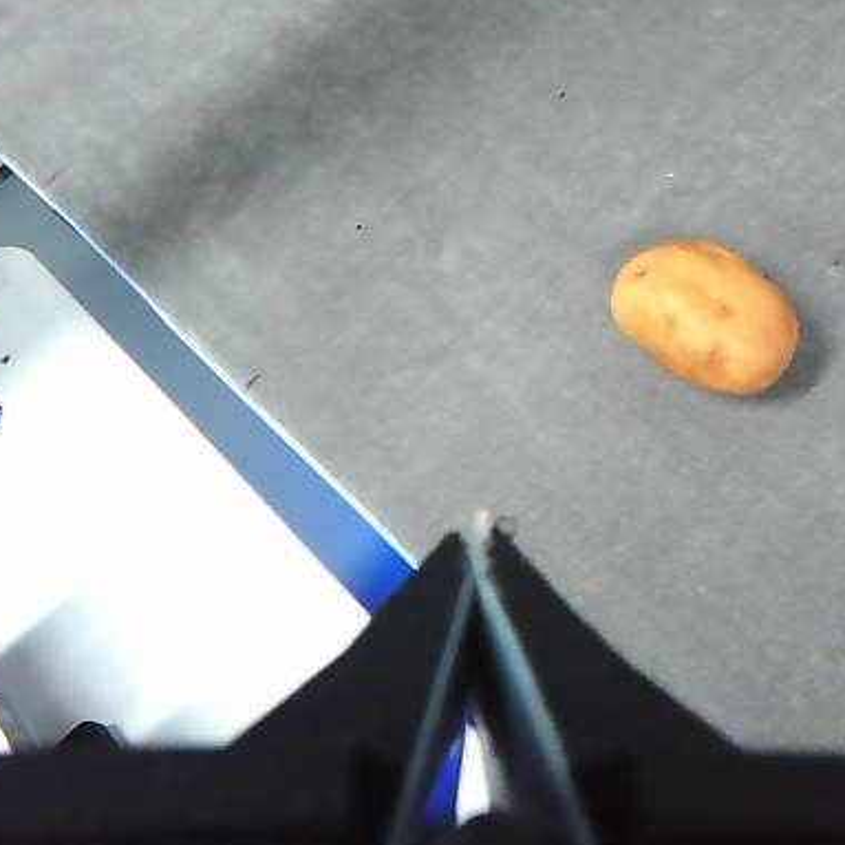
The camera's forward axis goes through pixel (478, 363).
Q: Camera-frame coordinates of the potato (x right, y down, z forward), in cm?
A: (10.0, -2.6, 45.1)
